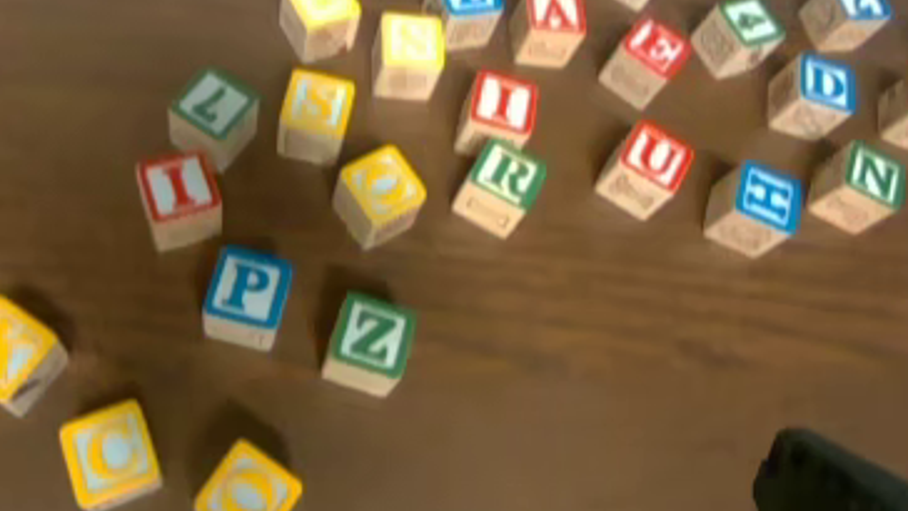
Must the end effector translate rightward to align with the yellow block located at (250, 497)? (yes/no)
No

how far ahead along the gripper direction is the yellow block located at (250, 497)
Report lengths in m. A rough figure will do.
Approx. 0.14 m

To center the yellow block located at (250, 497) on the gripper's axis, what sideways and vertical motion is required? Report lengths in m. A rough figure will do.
0.04 m left and 0.16 m down

